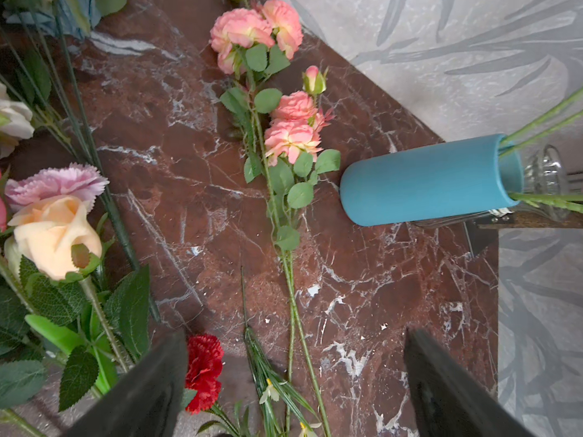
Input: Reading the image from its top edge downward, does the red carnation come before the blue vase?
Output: no
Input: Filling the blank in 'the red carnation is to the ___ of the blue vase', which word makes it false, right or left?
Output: right
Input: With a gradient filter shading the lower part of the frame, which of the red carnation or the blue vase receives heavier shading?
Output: the red carnation
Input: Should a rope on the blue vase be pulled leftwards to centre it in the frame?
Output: yes
